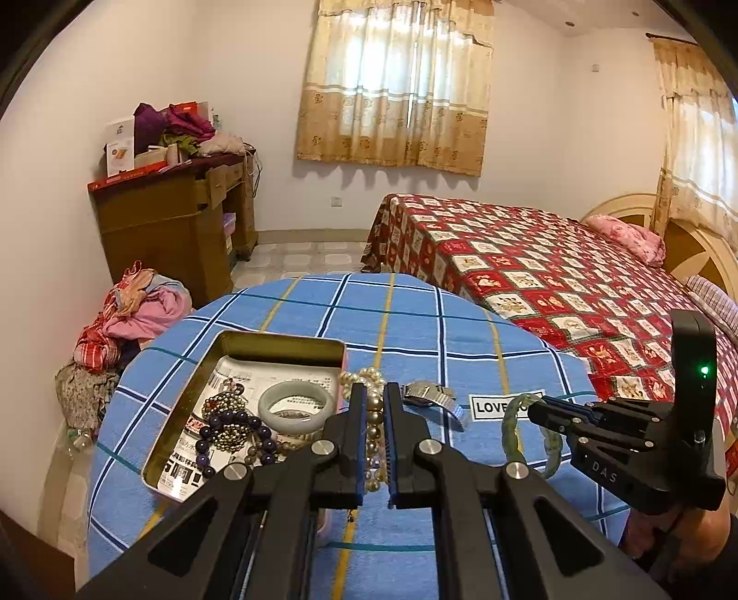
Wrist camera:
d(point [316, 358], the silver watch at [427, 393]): 12.4 cm
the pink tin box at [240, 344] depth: 29.7 cm
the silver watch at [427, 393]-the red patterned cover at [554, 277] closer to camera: the silver watch
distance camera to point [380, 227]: 144.0 cm
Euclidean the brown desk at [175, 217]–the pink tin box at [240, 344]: 97.3 cm
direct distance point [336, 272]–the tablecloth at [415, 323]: 151.1 cm
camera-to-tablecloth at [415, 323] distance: 38.9 cm
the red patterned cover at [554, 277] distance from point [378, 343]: 53.2 cm
